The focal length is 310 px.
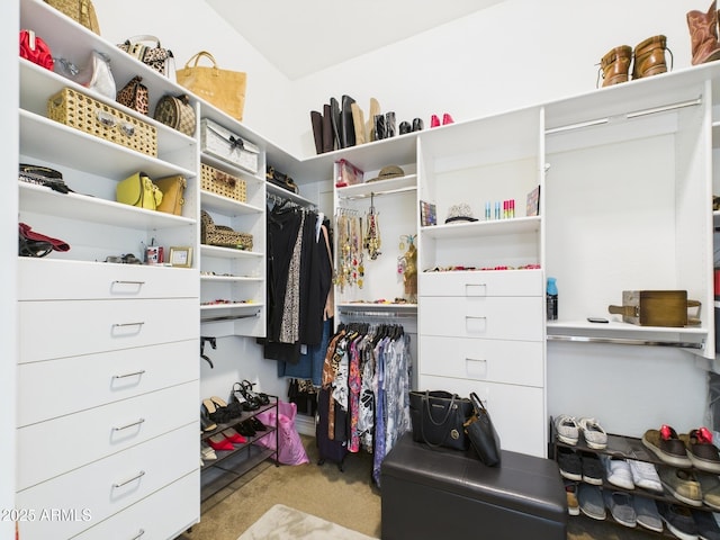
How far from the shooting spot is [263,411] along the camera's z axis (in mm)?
2082

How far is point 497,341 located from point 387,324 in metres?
0.86

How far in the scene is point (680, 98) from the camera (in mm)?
1586

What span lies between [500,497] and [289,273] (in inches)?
67.2

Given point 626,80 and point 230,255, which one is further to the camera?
point 230,255

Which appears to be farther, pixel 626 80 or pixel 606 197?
pixel 606 197

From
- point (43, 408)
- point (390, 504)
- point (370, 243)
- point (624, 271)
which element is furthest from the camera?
point (370, 243)

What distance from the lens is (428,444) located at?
64.5 inches

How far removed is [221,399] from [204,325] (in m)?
0.52

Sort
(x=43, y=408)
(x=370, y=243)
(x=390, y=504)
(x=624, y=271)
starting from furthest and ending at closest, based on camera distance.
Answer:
(x=370, y=243) > (x=624, y=271) > (x=390, y=504) > (x=43, y=408)

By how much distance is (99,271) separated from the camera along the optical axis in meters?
1.19

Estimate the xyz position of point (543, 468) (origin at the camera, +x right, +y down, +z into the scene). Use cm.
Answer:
(85, 92, 144)

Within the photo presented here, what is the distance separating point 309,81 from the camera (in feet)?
9.41

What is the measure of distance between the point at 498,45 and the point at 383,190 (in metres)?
1.26

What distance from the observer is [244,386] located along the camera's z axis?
2.25 m

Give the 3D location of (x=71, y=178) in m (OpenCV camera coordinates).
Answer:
(-1.35, -0.43, 1.44)

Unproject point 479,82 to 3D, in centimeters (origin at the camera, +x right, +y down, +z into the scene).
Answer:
(85, -134, 221)

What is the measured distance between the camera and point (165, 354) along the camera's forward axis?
4.62 feet

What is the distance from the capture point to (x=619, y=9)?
6.07 ft

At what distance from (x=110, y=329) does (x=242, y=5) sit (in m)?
2.31

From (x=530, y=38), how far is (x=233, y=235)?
2.35 meters

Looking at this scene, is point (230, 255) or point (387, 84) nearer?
point (230, 255)

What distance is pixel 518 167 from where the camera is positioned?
2066 mm
